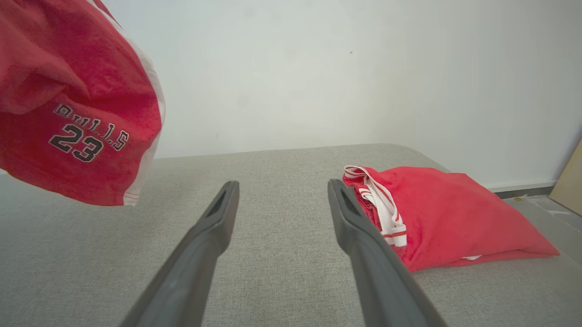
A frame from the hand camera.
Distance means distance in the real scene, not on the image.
direct distance the point at x=503, y=114–the point at x=198, y=141 = 92 cm
the point at x=318, y=70 camera range = 58 cm
the point at x=367, y=266 or the point at x=408, y=205 in front = the point at x=367, y=266
camera depth of the point at x=198, y=141 = 64 cm
depth order the point at x=67, y=268 vs the point at x=365, y=68 - farther = the point at x=365, y=68
Euclidean the point at x=67, y=268–the point at x=408, y=205 = 39 cm
